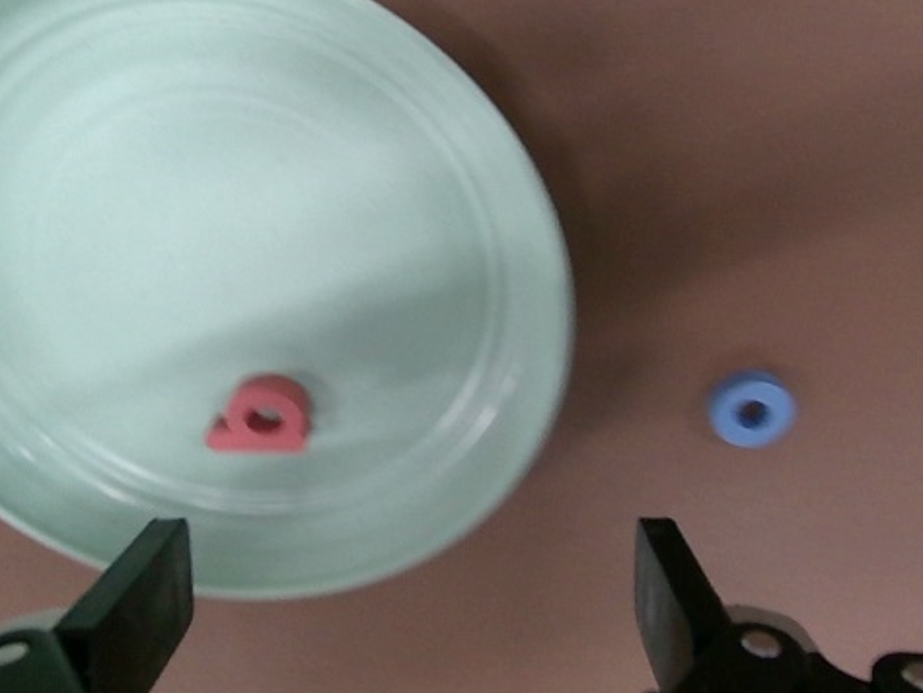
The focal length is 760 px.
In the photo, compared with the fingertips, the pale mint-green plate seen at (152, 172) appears higher.
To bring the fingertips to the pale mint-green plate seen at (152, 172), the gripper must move 7.5cm left, 8.0cm up and 5.0cm forward.
